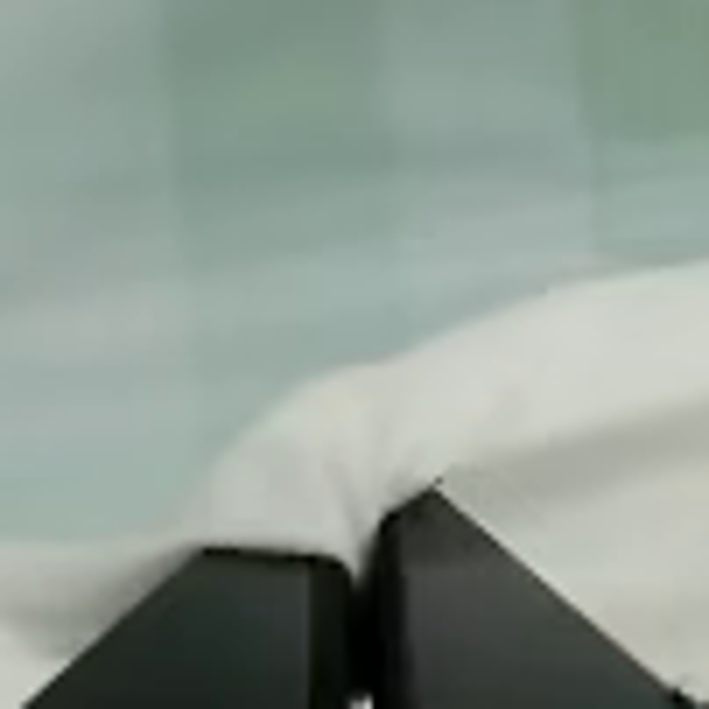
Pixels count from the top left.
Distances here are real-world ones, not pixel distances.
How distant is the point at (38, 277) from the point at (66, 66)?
35 mm

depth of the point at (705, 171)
315 mm

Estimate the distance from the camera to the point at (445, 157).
298 mm

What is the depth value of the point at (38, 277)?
275 mm

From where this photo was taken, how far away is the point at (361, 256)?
293 mm

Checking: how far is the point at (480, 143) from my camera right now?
301 mm

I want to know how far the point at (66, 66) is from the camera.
276 mm

